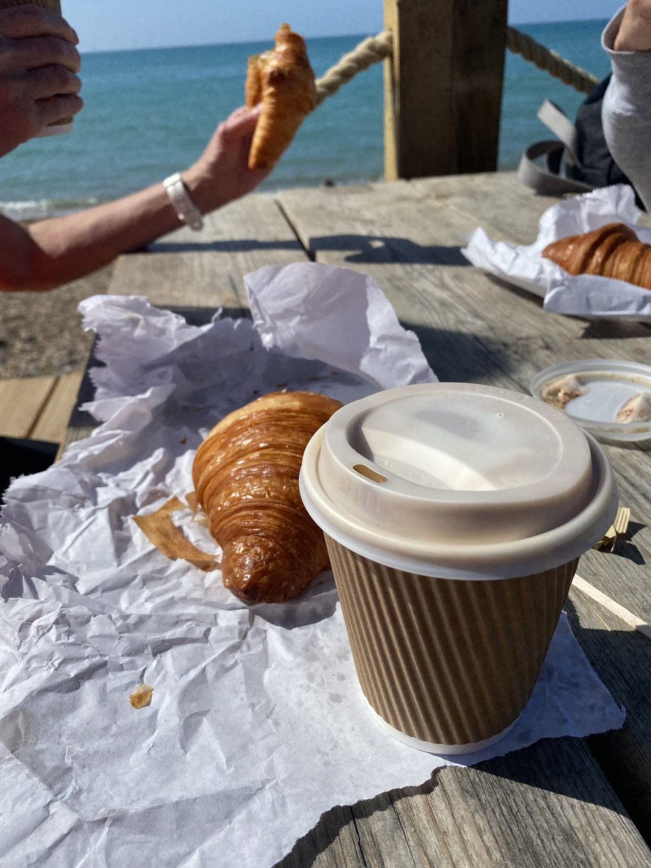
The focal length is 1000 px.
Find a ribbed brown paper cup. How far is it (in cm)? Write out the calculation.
Pixel: (452, 550)
Edge pixels: (444, 752), (460, 383)
Apparent size = sqrt((460 - 444)^2 + (752 - 383)^2) = 369 px
True size: about 11.0 cm
Distance = focal length * true size / apparent size = 1000 * 11.0 / 369 = 29.8 cm
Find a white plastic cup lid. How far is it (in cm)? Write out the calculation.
Pixel: (459, 482)
Edge pixels: (303, 469), (615, 495)
Apparent size = sqrt((615 - 303)^2 + (495 - 469)^2) = 313 px
True size: about 9.2 cm
Distance = focal length * true size / apparent size = 1000 * 9.2 / 313 = 29.4 cm
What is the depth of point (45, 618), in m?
0.359
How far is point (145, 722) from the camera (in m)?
0.330
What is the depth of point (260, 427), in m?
0.416
